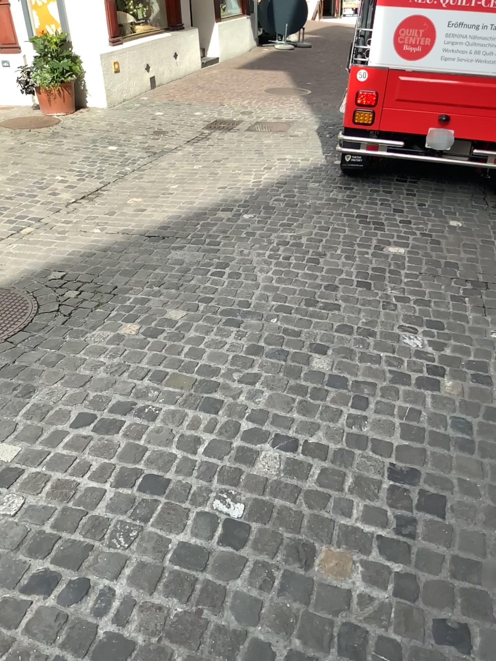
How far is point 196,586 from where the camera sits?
156 cm

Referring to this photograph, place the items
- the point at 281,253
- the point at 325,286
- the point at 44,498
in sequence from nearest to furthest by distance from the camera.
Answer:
1. the point at 44,498
2. the point at 325,286
3. the point at 281,253

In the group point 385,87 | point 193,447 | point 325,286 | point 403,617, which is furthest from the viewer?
point 385,87

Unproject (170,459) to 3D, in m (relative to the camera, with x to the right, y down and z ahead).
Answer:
(-0.28, 0.49, 1.98)

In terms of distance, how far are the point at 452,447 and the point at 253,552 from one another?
0.88 m

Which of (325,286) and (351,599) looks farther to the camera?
(325,286)

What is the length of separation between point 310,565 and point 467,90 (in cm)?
357

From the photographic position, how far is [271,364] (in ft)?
8.15

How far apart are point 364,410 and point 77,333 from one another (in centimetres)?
145

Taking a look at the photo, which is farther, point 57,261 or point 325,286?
point 57,261

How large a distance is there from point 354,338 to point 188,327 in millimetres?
822

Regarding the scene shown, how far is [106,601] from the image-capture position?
1.52m

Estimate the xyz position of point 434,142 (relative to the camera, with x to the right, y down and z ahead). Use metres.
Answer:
(1.40, -1.36, 4.11)

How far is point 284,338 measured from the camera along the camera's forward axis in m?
2.67

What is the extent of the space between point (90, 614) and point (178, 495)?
454 mm

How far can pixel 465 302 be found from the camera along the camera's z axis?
3.03 metres

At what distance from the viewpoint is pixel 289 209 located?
4258 mm

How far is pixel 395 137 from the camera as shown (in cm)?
417

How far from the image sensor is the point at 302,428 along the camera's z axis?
2.13 m

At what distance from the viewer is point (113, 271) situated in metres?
3.37

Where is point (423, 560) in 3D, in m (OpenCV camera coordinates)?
(0.53, 0.71, 1.65)

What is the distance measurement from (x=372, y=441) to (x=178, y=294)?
1.45 meters

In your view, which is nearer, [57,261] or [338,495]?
[338,495]
